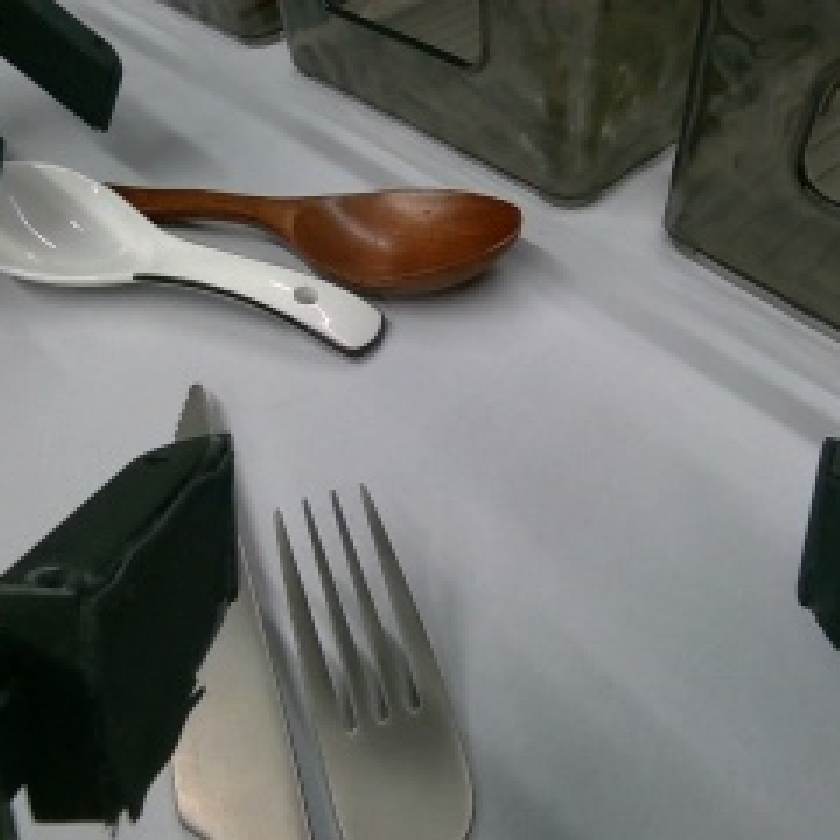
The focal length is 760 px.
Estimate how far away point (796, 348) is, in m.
0.181
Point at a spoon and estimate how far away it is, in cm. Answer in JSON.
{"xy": [54, 236], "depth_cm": 21.9}
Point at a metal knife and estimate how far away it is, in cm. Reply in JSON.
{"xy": [239, 799], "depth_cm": 12.5}
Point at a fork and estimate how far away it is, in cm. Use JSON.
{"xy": [397, 764], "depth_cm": 12.7}
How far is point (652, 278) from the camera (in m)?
0.201
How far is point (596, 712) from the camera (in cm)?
13.1
